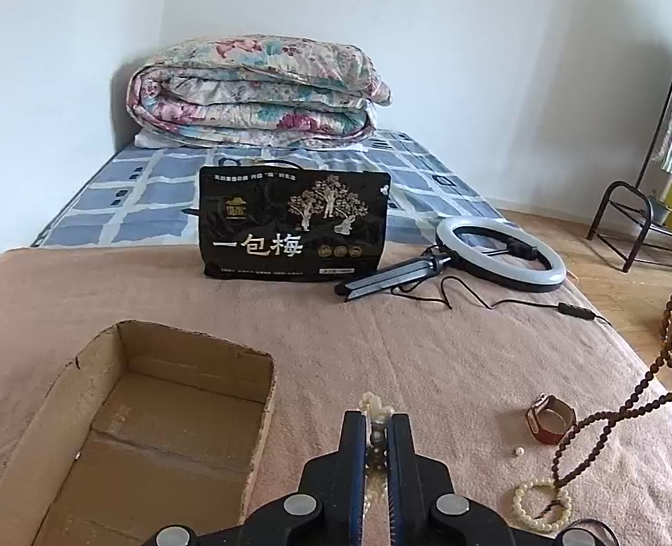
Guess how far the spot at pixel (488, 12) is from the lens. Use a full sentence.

The distance between the lens and the spot at pixel (488, 12) is 141.3 centimetres.

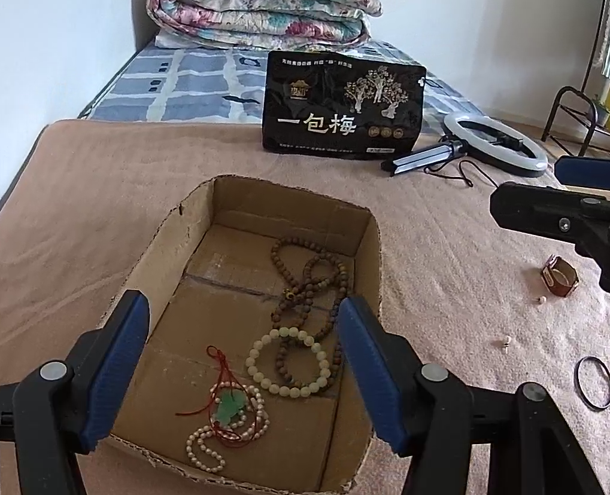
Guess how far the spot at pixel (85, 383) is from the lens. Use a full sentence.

The distance between the lens and the spot at pixel (85, 383) is 6.9 centimetres.

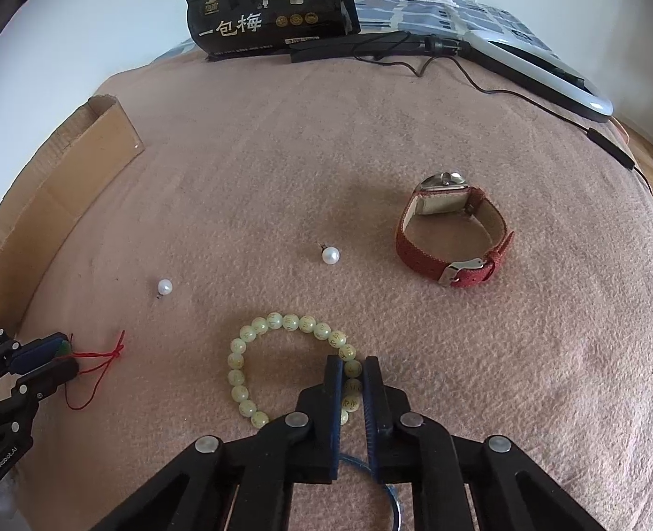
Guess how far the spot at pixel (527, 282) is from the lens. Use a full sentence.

The distance between the lens and the spot at pixel (527, 282) is 12.8 centimetres.

